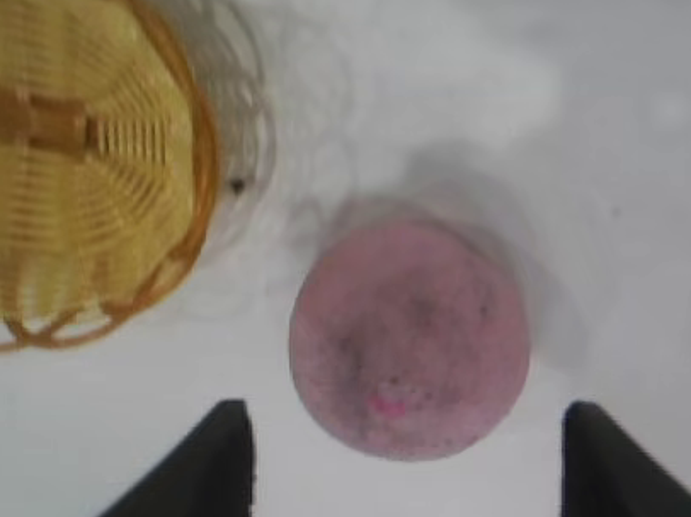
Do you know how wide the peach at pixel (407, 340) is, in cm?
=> 6.1 centimetres
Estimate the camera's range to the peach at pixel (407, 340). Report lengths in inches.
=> 8.0 inches
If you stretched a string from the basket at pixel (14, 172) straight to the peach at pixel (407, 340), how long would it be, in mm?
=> 129 millimetres
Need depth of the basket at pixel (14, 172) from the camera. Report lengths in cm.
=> 25.1 centimetres
